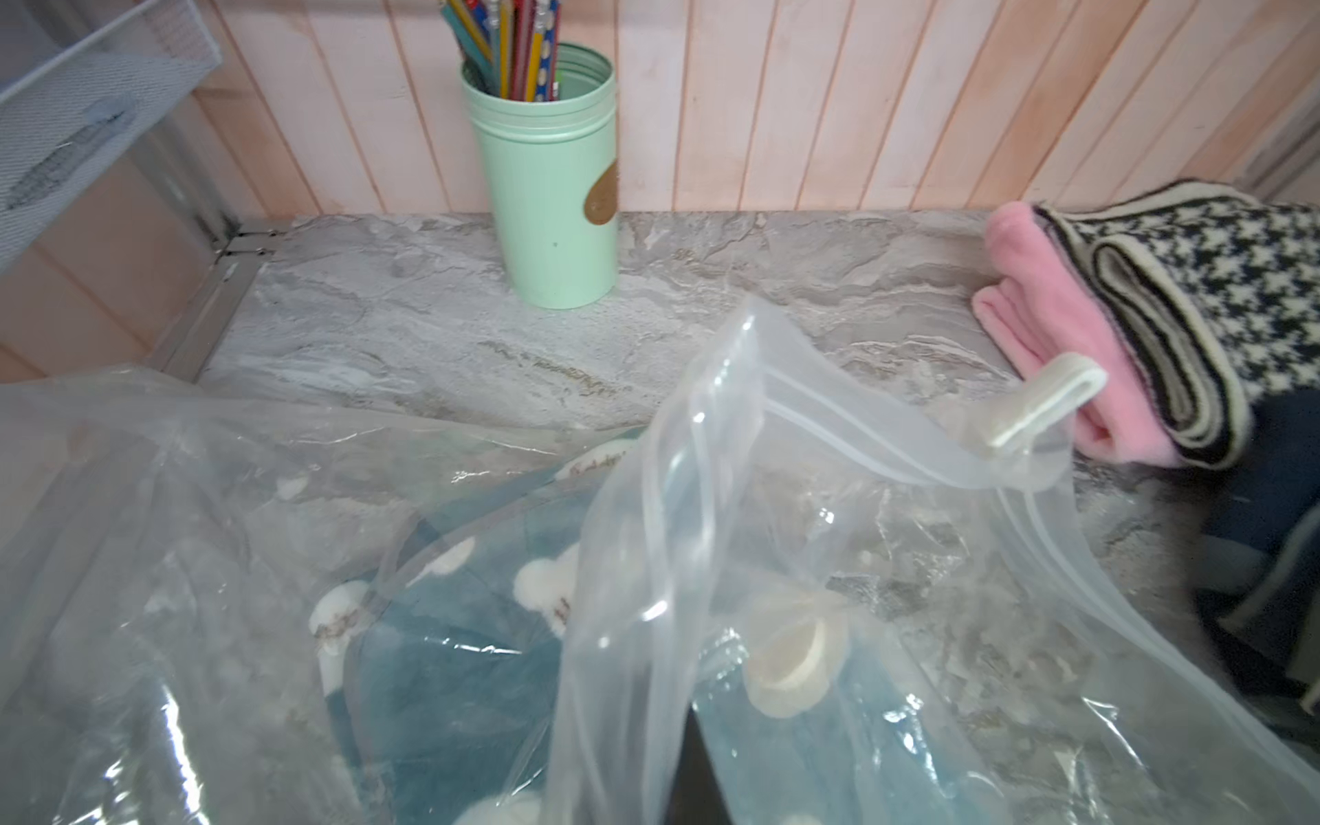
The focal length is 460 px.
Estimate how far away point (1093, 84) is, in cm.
45.1
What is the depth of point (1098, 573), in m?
0.293
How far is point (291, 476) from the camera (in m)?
0.310
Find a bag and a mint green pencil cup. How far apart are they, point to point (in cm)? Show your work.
Bag: at (1015, 674), depth ~ 26.0 cm
Mint green pencil cup: at (547, 144), depth ~ 29.9 cm
Gap in the image plane ~ 40.5 cm
Depth gap = 29.9 - 26.0 = 3.9 cm
Straight-line distance = sqrt(gap in the image plane**2 + depth gap**2) = sqrt(40.5**2 + 3.9**2) = 40.7 cm
